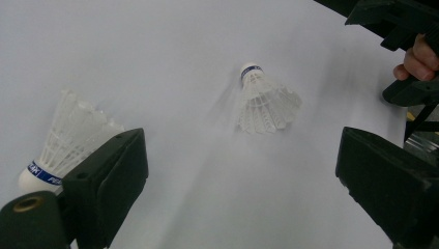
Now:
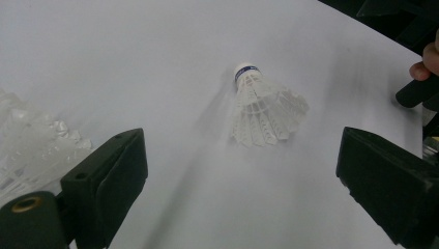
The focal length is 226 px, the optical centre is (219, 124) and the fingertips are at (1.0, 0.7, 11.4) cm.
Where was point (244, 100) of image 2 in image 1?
[248, 95]
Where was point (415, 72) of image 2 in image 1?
[397, 72]
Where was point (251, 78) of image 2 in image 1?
[254, 76]
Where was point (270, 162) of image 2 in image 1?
[270, 147]
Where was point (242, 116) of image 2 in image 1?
[247, 108]
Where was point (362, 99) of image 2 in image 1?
[353, 94]
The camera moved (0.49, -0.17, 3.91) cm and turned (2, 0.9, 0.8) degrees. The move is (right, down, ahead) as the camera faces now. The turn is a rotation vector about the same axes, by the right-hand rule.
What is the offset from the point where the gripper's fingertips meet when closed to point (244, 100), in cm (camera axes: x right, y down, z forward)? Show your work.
Match in image 1: (248, 95)
Lens distortion: small
Corrected for the turn = (248, 95) rotated by (-2, -0.9, -0.8) degrees = (244, 103)
Parallax in y = 103 - 100 = 3 px, too small to triangulate
Depth by eye ~ 20.2 cm
Right of the camera = (x - centre x) * depth / focal length = (244 - 219) * 20.2 / 226 = 2.2 cm
Down from the camera = (y - centre y) * depth / focal length = (100 - 124) * 20.2 / 226 = -2.1 cm
Offset = (right, down, depth) - fingertips = (2.2, -2.1, 20.2) - (1.0, 0.7, 11.4) = (1.2, -2.8, 8.8) cm
Between the fingers? no
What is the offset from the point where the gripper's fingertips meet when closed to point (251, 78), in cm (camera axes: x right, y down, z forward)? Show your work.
Match in image 1: (254, 76)
Lens distortion: small
Corrected for the turn = (254, 76) rotated by (-2, -0.9, -0.8) degrees = (250, 84)
Parallax in y = 84 - 78 = 6 px, too small to triangulate
Depth by eye ~ 20.3 cm
Right of the camera = (x - centre x) * depth / focal length = (251 - 219) * 20.3 / 226 = 2.9 cm
Down from the camera = (y - centre y) * depth / focal length = (78 - 124) * 20.3 / 226 = -4.1 cm
Offset = (right, down, depth) - fingertips = (2.9, -4.1, 20.3) - (1.0, 0.7, 11.4) = (1.9, -4.8, 8.9) cm
Between the fingers? no
